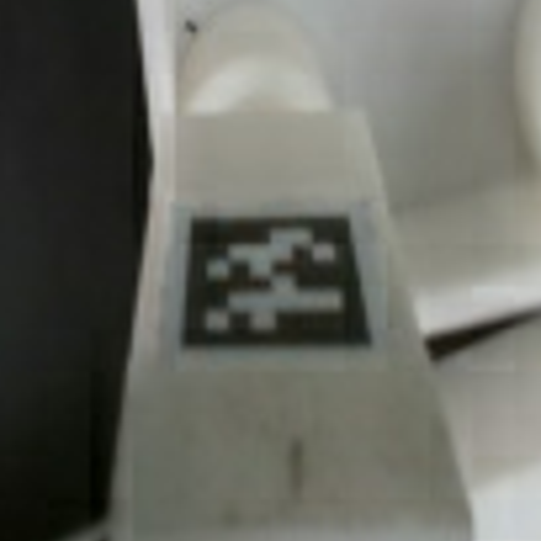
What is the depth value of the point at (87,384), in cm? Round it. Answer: 17 centimetres
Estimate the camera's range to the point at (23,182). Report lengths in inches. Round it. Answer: 6 inches
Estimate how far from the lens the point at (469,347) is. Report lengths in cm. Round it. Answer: 16 centimetres
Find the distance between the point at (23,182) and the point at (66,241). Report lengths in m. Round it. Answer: 0.01 metres
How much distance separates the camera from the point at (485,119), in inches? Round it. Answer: 6 inches
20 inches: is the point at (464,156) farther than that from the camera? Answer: no
